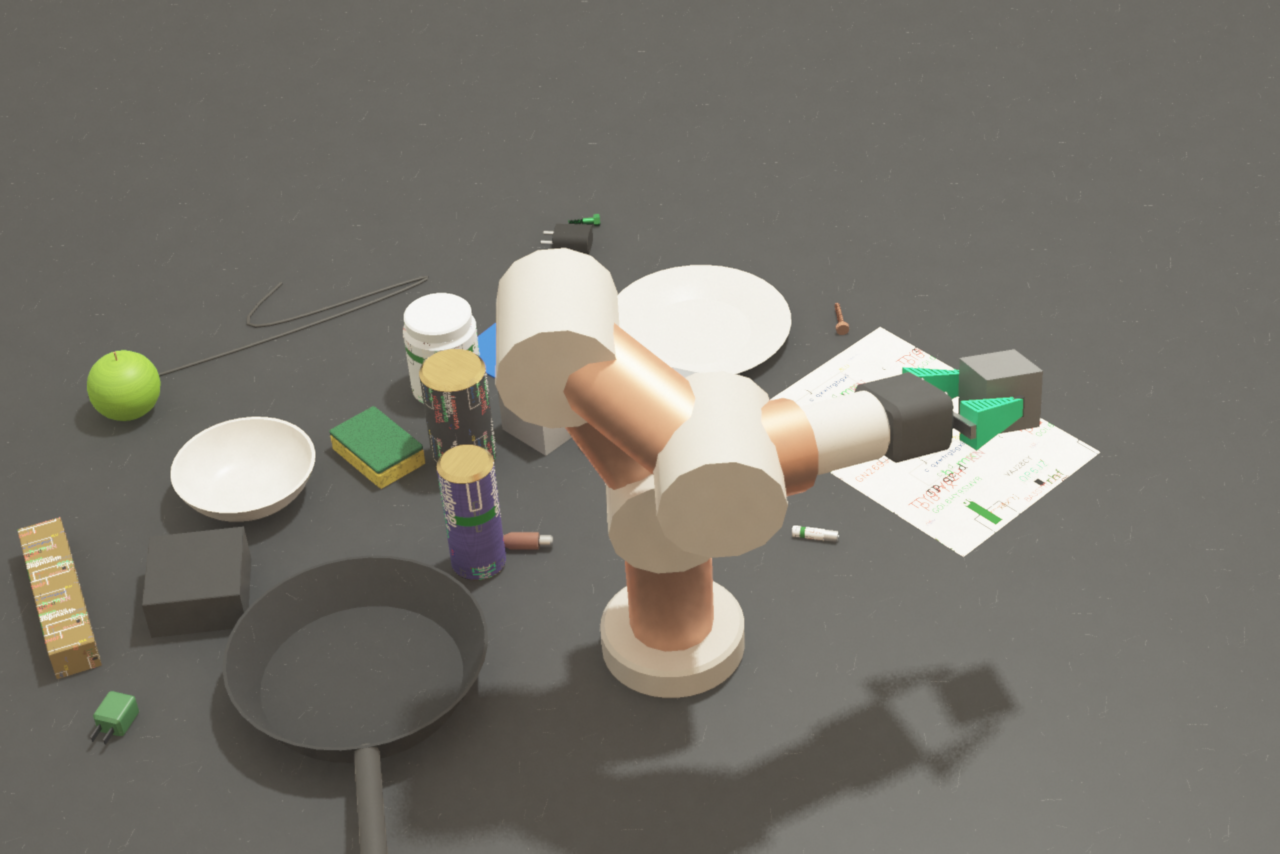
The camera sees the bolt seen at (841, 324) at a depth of 2.25 metres.
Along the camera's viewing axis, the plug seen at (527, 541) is 2.01 metres out.
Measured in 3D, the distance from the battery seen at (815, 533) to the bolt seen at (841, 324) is 0.32 metres.
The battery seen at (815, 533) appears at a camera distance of 2.01 metres.
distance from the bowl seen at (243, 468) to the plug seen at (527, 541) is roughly 0.33 metres
